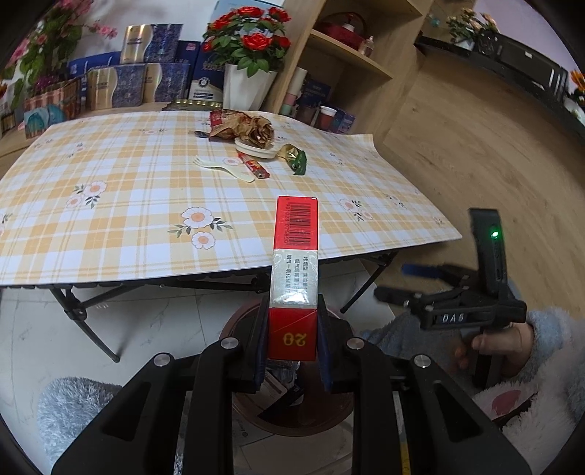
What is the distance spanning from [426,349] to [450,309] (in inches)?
8.15

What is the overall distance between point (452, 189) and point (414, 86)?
1.621 feet

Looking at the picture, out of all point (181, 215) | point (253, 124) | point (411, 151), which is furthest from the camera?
point (411, 151)

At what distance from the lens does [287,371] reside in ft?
1.467

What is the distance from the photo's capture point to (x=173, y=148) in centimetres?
35.2

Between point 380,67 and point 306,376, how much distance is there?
1.053 m

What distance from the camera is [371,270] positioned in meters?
1.048

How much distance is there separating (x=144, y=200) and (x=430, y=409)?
322mm

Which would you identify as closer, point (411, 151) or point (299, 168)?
point (299, 168)

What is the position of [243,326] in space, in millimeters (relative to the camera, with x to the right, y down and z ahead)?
(-20, 36, 90)

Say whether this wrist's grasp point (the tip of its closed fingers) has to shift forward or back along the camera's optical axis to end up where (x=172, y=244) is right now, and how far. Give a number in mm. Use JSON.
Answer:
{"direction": "forward", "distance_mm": 85}

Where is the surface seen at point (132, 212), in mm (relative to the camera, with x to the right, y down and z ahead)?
(-193, -37, 224)

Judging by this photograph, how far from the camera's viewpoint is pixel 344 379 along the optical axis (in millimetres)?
62

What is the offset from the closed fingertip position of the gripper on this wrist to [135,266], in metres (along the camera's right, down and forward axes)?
(-0.152, -0.012, 0.052)

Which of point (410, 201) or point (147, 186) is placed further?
point (410, 201)

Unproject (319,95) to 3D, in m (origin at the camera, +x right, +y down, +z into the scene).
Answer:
(0.141, -0.717, 0.922)

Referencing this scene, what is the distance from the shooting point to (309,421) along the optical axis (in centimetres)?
29.9

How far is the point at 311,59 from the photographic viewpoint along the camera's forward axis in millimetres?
802

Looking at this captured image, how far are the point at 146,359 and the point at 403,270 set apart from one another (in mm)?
673

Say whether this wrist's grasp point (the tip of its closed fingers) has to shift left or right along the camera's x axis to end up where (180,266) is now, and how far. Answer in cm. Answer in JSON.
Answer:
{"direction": "left", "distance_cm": 10.8}

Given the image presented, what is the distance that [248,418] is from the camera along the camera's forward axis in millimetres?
237

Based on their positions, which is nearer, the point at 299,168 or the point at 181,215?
the point at 181,215

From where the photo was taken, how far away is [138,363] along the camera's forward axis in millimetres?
464

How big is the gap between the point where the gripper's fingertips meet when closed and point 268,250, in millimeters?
135

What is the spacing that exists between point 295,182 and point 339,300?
62.5 cm

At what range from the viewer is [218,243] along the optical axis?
9.44 inches

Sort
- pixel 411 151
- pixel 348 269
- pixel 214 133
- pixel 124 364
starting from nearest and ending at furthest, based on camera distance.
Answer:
pixel 214 133
pixel 124 364
pixel 411 151
pixel 348 269
